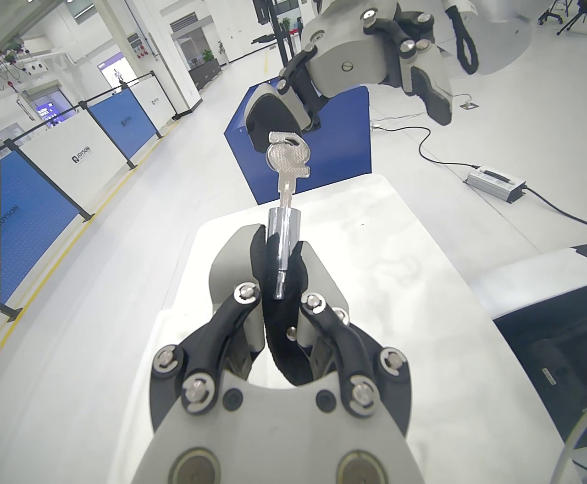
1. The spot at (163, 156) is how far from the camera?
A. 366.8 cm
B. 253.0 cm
A.
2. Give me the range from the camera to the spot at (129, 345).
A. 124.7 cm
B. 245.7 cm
A.
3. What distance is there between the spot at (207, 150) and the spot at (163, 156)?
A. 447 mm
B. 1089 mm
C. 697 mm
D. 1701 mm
B.
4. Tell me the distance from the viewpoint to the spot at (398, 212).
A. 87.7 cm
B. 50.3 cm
B.
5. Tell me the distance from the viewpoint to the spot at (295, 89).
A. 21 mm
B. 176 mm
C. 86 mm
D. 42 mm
B.
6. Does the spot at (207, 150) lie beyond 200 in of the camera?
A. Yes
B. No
B.
